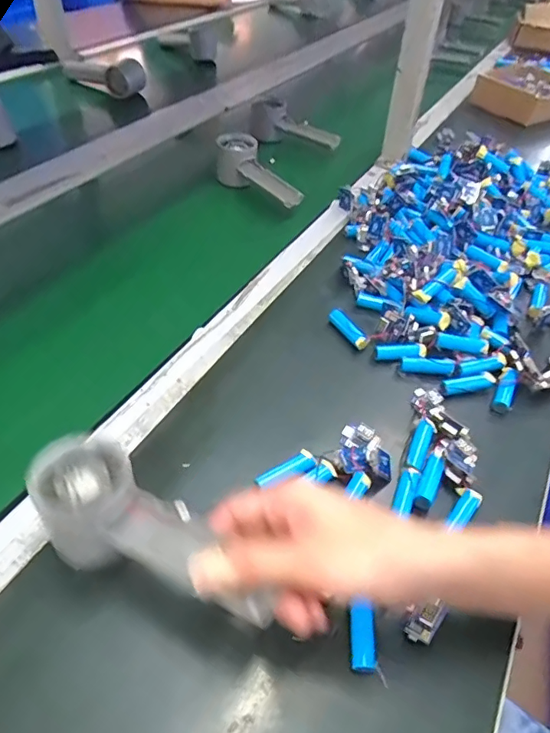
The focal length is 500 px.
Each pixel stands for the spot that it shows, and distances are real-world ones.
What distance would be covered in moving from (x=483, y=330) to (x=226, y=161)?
40.3 centimetres

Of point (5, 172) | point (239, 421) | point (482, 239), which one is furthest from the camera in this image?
point (5, 172)

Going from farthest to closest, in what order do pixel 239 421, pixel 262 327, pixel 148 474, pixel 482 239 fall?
pixel 482 239
pixel 262 327
pixel 239 421
pixel 148 474

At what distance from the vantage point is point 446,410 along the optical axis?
446 mm

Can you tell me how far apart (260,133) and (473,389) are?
0.583 meters

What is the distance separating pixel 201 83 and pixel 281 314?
794mm

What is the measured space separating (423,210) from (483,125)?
0.526 m

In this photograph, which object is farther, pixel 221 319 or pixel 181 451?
pixel 221 319

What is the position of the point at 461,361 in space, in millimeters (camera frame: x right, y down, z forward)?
(179, -5, 481)

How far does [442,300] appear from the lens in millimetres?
520

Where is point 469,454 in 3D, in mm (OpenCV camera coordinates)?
(162, 74, 418)

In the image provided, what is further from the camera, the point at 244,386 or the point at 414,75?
the point at 414,75

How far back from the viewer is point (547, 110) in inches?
36.79

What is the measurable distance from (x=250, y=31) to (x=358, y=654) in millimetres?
1579

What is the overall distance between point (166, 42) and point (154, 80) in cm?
50.6

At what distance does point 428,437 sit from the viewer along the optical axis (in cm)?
42.3

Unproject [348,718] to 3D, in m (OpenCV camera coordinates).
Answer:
(0.044, 0.213, 0.303)

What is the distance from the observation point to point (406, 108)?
0.717m

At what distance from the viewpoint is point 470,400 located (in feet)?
1.509

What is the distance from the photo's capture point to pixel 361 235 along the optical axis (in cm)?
60.4

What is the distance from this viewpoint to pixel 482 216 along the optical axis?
1.956ft

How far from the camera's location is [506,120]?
0.973 metres

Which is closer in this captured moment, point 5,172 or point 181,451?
point 181,451
